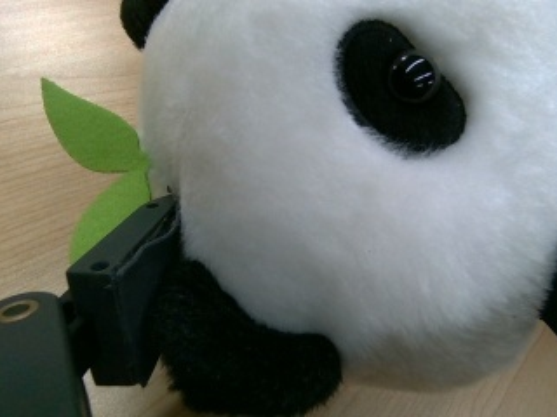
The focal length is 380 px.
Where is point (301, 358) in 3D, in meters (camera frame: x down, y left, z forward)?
(0.028, -0.004, 0.070)

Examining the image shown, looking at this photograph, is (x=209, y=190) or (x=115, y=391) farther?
(x=115, y=391)

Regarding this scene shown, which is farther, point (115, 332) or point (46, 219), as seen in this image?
point (46, 219)

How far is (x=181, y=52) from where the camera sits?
78 millimetres

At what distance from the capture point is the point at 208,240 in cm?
7.6

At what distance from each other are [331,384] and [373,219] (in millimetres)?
33

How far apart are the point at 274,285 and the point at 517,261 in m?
0.045

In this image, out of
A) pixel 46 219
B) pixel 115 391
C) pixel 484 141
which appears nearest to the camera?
pixel 484 141

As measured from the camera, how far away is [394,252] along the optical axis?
0.208 ft

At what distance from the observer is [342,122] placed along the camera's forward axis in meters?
0.065

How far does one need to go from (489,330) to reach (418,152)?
0.036 meters

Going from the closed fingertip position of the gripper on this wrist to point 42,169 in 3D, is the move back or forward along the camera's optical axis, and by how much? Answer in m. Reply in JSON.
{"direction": "forward", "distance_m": 0.029}

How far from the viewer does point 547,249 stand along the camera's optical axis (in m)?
0.066

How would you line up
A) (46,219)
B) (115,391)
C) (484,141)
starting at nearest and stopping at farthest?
(484,141) < (115,391) < (46,219)

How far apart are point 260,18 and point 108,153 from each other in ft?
0.261

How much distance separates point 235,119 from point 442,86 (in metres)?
0.037

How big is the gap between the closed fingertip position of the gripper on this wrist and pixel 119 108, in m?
0.112

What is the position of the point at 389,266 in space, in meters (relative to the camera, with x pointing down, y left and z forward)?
(0.010, -0.019, 0.064)

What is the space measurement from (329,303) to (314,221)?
0.051 feet

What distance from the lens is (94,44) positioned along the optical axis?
0.181 meters

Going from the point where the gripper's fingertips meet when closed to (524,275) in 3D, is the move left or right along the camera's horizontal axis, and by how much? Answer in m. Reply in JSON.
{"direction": "right", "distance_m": 0.026}

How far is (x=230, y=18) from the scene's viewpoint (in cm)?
6.8

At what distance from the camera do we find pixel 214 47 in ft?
0.232

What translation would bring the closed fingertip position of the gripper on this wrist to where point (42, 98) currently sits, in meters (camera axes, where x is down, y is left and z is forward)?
(-0.051, 0.112, 0.044)

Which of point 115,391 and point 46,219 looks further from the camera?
point 46,219

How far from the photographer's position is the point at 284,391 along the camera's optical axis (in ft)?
0.225

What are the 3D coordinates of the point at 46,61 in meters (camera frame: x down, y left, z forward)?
(-0.062, 0.098, 0.168)
